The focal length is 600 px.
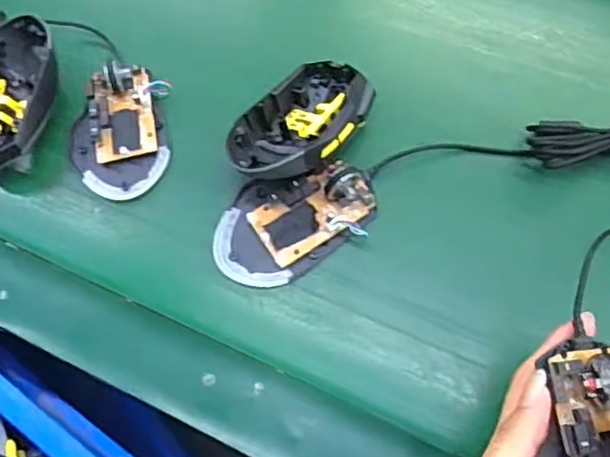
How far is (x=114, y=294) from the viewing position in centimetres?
40.3

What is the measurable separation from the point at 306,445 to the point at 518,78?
0.966 feet

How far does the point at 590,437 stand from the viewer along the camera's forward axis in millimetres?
297

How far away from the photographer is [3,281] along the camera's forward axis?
1.337 ft

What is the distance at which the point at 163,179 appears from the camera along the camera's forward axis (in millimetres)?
427

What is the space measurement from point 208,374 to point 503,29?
33.2 cm

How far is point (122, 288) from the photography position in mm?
405

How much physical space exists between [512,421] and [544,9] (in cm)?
32.4

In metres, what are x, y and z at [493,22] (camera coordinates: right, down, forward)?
(0.146, -0.160, 0.462)

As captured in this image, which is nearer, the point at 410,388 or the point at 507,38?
the point at 410,388

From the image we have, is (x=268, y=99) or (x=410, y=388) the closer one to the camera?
(x=410, y=388)

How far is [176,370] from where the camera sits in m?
0.38

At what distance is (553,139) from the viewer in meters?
0.40

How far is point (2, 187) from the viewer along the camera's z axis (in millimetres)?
436

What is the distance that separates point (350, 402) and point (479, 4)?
1.037ft

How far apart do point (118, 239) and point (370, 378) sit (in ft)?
0.63

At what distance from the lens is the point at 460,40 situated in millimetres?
458

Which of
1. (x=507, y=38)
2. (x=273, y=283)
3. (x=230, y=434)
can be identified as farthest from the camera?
(x=507, y=38)

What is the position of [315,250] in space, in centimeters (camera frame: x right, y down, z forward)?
(0.6, 1.4, 39.8)

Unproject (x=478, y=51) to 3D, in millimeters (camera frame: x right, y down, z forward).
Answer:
(130, -133, 449)

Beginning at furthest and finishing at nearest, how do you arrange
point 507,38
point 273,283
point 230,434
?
point 507,38 → point 273,283 → point 230,434

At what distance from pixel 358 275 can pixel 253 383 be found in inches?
3.76
